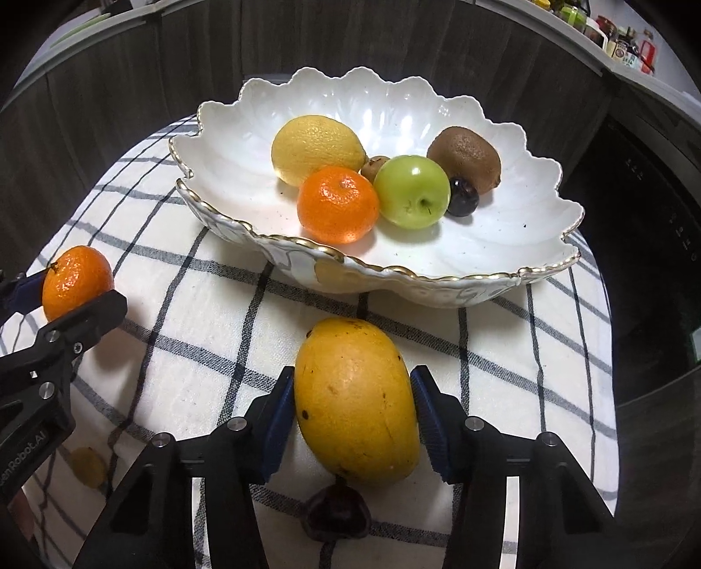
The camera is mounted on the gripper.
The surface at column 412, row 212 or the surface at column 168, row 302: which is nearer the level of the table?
the surface at column 168, row 302
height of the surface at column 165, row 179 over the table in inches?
0.0 in
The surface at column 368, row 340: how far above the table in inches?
1.2 in
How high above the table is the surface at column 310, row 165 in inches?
1.6 in
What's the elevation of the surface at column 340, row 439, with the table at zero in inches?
1.1 in
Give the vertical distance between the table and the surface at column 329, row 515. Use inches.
0.9 in
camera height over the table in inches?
5.0 in
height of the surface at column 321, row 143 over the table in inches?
2.0 in
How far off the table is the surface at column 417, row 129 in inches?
0.9 in
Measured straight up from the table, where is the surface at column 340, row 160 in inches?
1.7 in
